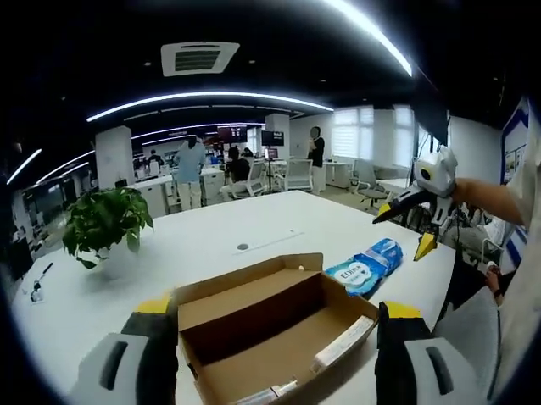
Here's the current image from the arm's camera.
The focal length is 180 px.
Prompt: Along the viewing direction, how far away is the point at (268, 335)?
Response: 26.7 centimetres

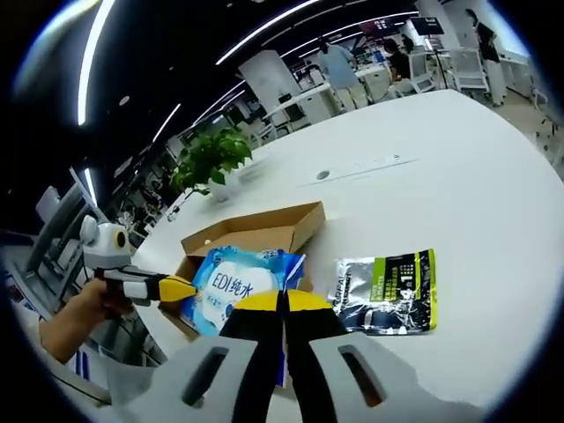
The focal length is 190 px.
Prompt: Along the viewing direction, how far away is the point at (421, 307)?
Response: 15.7 centimetres

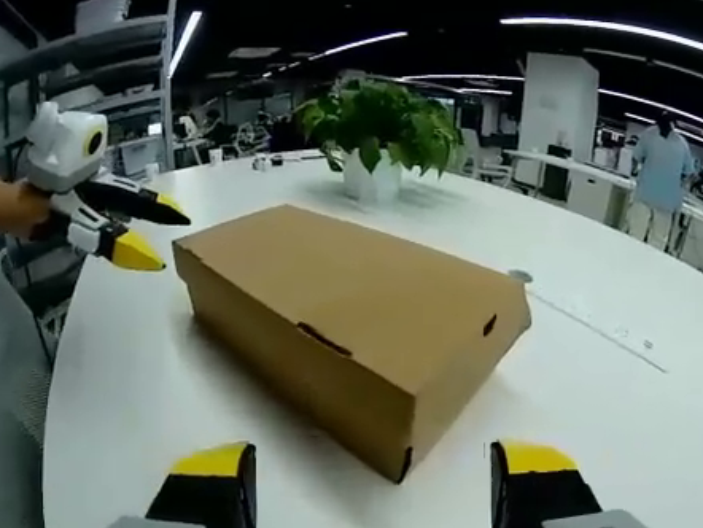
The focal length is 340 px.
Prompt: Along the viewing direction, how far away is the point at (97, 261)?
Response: 51.1 centimetres

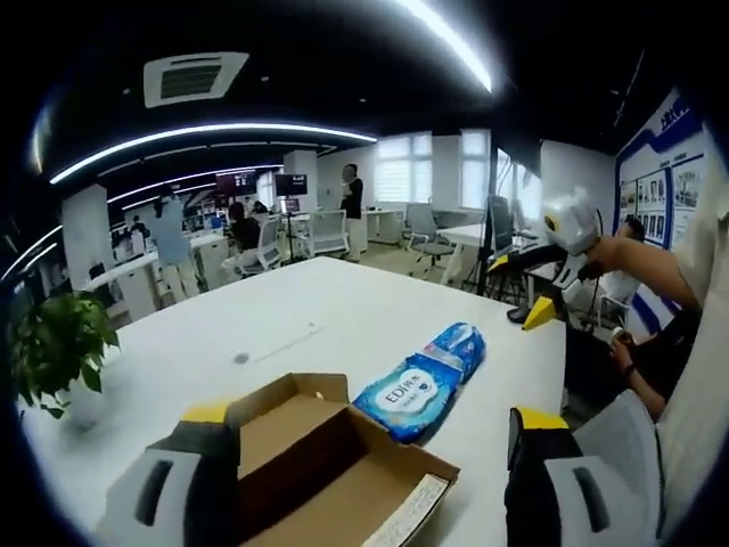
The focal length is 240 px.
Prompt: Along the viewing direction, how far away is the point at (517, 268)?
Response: 31.7 centimetres

